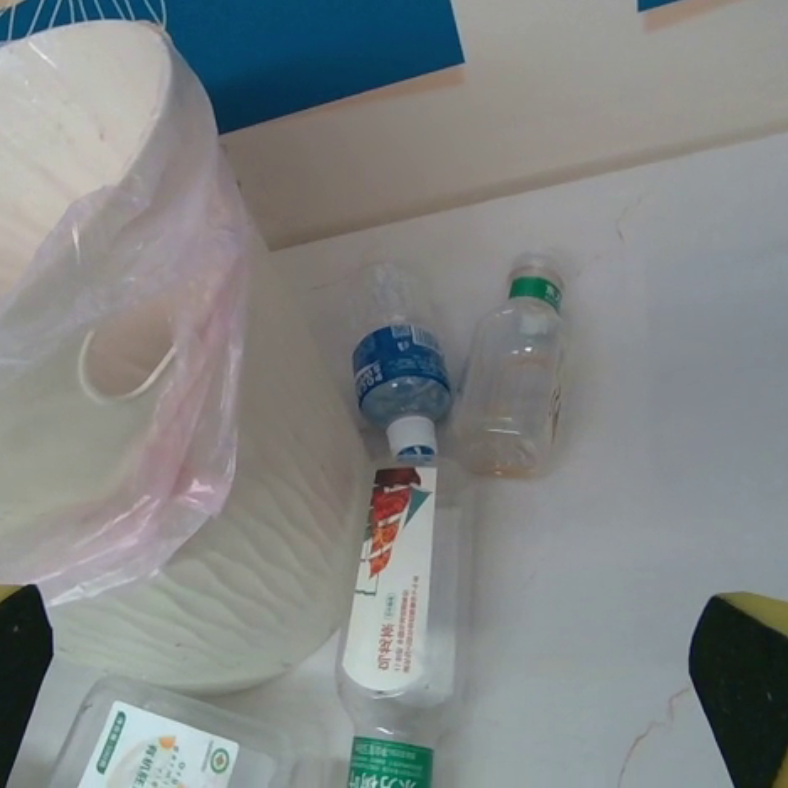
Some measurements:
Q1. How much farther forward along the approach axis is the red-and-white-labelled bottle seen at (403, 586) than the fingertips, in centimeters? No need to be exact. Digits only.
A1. 19

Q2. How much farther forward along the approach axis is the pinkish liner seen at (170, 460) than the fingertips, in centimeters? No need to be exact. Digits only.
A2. 13

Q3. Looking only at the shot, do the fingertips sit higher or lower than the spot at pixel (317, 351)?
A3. lower

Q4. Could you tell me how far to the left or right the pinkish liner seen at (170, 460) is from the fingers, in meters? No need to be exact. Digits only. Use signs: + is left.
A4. +0.07

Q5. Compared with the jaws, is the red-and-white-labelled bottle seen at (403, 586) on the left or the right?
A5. right

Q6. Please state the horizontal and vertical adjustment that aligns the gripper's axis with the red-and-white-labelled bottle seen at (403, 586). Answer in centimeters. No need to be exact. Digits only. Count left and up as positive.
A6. [-2, -17]

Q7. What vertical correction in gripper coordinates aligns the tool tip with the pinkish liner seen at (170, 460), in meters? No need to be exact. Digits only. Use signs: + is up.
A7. -0.06

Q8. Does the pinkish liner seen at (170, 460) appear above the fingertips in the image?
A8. yes

